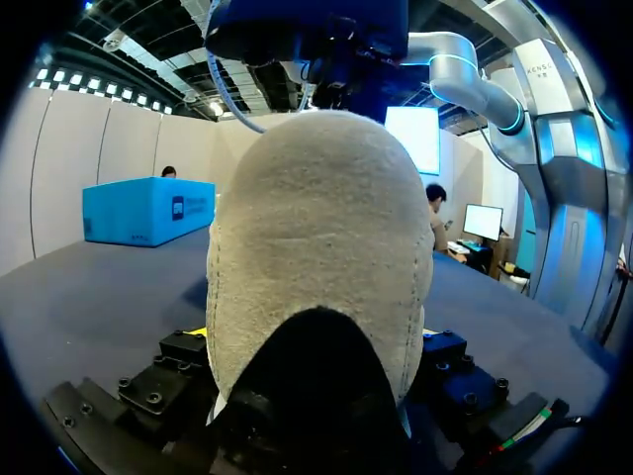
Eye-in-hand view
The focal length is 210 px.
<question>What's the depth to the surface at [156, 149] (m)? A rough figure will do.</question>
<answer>1.8</answer>
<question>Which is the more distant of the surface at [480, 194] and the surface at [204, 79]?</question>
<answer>surface at [204, 79]</answer>
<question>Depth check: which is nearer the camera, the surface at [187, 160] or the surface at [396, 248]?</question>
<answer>surface at [396, 248]</answer>
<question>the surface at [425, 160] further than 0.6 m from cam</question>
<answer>Yes.</answer>
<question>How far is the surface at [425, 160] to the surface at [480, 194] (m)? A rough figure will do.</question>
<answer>1.6</answer>
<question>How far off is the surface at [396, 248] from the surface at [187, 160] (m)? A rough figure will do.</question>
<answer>2.8</answer>
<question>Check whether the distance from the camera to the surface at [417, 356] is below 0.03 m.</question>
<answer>No.</answer>
